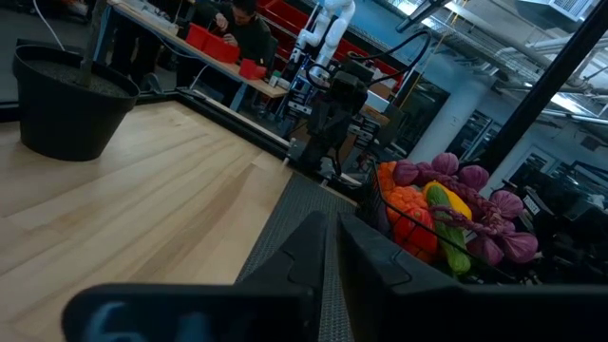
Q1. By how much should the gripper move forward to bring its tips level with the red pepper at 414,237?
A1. About 32.0 cm along the axis.

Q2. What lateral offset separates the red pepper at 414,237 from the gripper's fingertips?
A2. 15.8 cm right, approximately.

